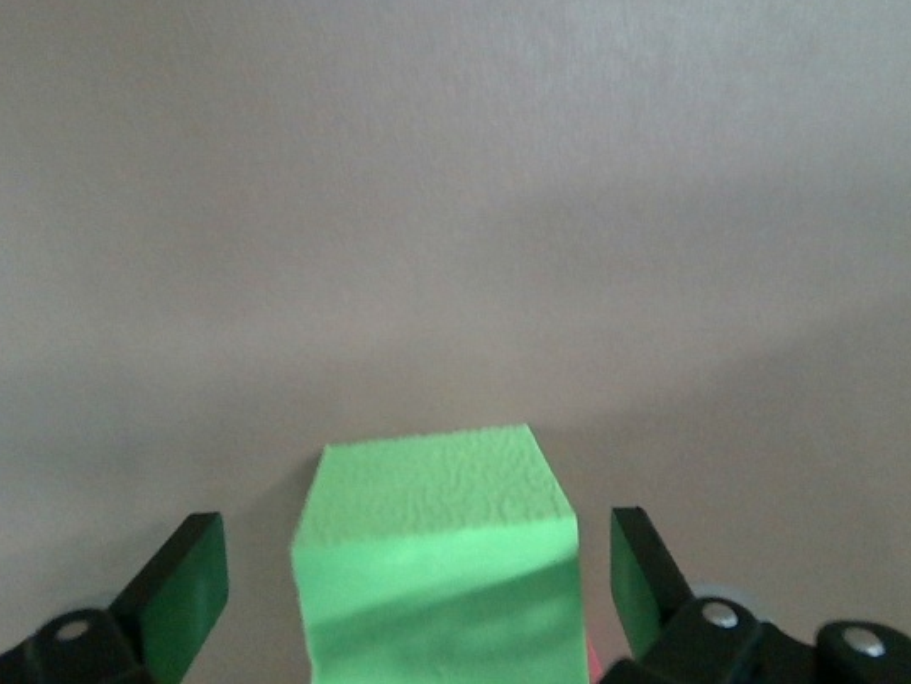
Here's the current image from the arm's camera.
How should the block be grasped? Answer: Center it between the two fingers, then close them gently on its opposite sides.
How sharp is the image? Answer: Slightly soft and grainy
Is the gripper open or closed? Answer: Open
